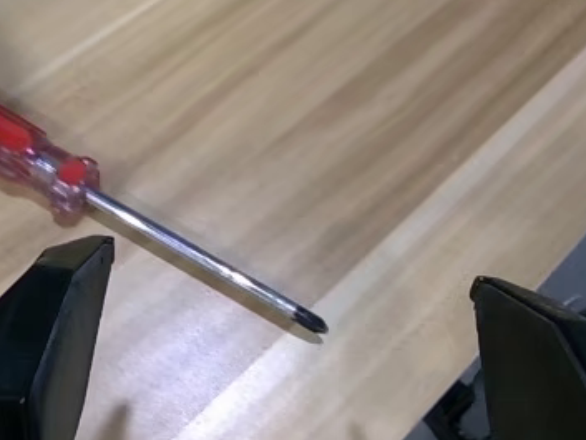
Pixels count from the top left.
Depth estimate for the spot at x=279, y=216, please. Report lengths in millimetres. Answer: That's 238mm.
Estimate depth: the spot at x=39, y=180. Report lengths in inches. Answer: About 8.9in.
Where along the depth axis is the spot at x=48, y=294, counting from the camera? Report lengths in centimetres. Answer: Approximately 9.9cm.
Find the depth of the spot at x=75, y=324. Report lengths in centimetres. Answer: It's roughly 10.3cm from the lens.
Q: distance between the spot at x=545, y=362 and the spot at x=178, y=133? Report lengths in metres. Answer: Best guess: 0.183m.
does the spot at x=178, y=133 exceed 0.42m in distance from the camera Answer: nope
